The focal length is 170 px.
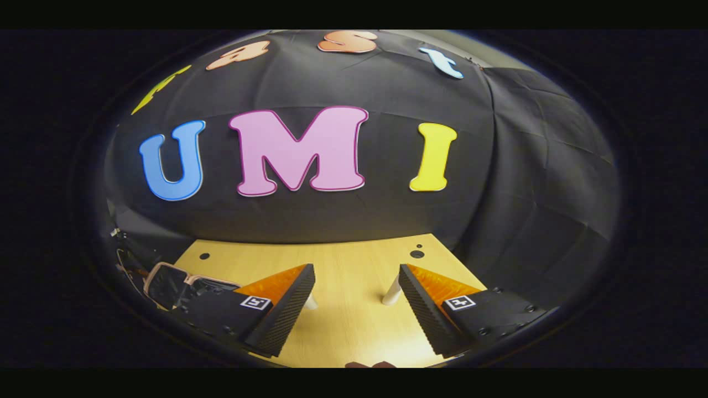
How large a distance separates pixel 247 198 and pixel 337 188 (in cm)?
31.3

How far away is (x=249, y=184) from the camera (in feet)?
1.453

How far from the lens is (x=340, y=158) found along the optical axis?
1.524 feet

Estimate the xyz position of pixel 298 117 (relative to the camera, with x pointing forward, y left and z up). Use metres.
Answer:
(0.363, 0.151, 0.293)

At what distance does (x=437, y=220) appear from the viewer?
72.0 centimetres

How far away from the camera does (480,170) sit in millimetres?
592

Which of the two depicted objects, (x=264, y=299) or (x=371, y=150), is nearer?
(x=264, y=299)

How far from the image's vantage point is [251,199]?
482 mm

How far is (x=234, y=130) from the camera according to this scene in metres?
0.320

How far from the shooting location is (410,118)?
1.392 ft

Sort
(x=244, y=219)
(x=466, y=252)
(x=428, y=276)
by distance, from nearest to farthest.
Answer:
(x=428, y=276) → (x=244, y=219) → (x=466, y=252)

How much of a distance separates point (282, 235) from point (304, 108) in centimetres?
52.4

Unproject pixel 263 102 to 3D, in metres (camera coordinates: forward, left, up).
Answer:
(0.299, 0.255, 0.349)

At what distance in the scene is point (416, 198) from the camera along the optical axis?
2.014 ft

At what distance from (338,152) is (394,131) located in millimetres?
190

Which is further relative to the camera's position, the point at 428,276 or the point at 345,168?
the point at 345,168

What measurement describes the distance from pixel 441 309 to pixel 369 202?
0.529 meters

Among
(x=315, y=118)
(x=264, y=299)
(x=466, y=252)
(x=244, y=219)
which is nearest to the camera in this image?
(x=264, y=299)

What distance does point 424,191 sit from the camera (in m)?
0.602

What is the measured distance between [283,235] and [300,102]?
54.0 centimetres

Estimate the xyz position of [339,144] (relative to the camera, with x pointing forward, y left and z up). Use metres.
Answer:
(0.439, 0.041, 0.218)

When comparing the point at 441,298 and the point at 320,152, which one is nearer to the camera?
the point at 441,298

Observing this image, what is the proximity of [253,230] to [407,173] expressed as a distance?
0.630 meters
